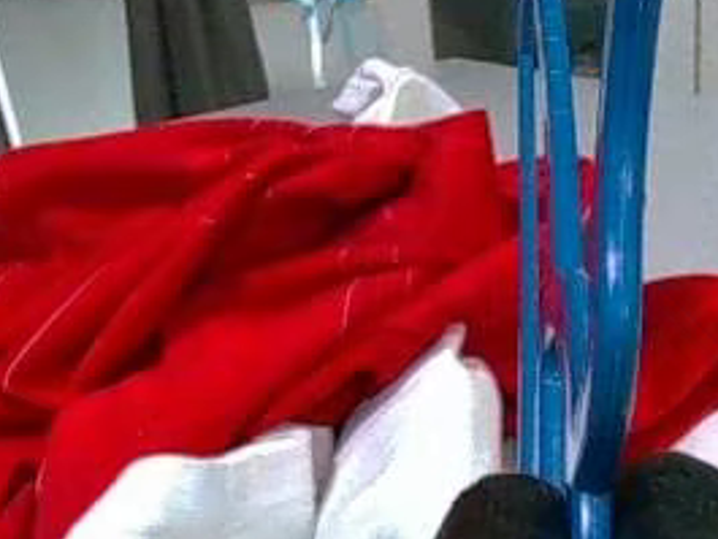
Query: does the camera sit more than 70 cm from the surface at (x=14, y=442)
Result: Nope.
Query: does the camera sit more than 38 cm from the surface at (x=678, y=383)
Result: Nope.
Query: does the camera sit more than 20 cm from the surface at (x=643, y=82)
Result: Nope.
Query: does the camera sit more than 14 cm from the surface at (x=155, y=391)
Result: Yep.
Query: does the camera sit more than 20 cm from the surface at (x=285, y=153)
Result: Yep.
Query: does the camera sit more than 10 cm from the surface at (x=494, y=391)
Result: Yep.
